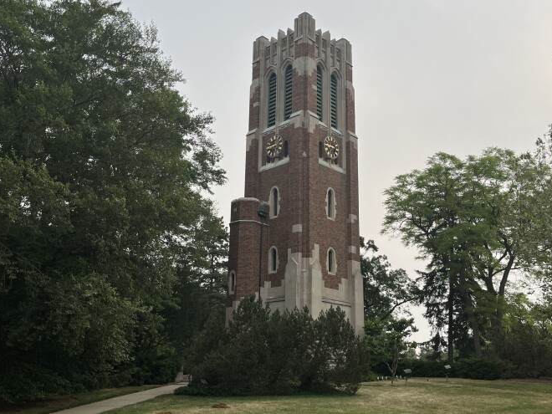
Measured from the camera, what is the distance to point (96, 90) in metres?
20.9

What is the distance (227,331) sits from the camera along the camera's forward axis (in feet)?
73.3

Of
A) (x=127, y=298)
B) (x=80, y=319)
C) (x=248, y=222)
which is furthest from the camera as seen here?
(x=248, y=222)

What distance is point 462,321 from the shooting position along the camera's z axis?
41717 millimetres

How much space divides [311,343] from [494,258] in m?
20.9

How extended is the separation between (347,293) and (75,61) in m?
20.6

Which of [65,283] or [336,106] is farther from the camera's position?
[336,106]

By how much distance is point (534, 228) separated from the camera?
23.6 meters

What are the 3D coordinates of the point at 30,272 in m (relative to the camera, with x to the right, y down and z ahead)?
(-6.63, 1.76, 16.32)

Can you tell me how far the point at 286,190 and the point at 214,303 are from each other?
10.2m

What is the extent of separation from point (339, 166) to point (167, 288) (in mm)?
18532

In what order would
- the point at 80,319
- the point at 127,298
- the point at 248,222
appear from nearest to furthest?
the point at 80,319
the point at 127,298
the point at 248,222

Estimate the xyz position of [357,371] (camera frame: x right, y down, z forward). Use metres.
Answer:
(2.96, 5.98, 21.49)

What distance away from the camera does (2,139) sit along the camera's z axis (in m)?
18.4

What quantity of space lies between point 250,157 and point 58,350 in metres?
20.5

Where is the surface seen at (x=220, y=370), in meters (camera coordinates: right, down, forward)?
(-1.93, 5.70, 20.78)

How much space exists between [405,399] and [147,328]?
32.6 ft

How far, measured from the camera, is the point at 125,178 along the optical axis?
792 inches

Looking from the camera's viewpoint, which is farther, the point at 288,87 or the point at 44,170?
the point at 288,87

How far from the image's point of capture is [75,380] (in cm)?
2020

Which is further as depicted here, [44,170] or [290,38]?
[290,38]

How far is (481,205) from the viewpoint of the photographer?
39.0 m

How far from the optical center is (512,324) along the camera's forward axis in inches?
1299
